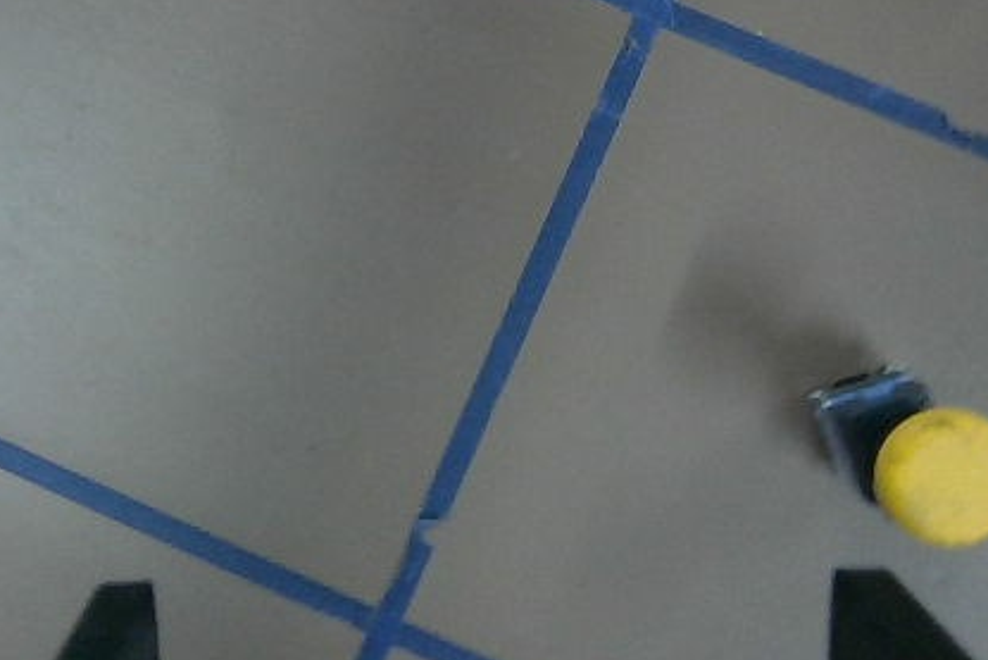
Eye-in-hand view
Along the approach axis only, how far from the fingertips to the yellow button at pixel x=946, y=472?
14.2 cm.

quick check: the yellow button at pixel x=946, y=472 left or right of the tool tip
Right.

